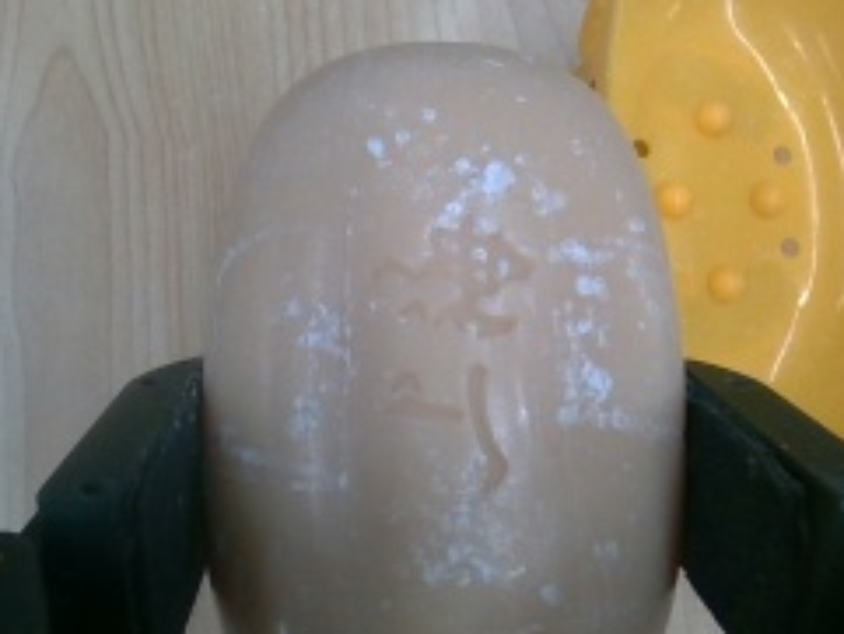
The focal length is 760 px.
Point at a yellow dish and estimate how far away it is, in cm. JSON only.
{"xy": [803, 75], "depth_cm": 15.7}
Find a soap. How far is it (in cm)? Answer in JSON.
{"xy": [443, 362], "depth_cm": 7.4}
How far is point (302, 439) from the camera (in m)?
0.075
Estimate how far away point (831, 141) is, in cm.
15.7
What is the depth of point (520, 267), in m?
0.076
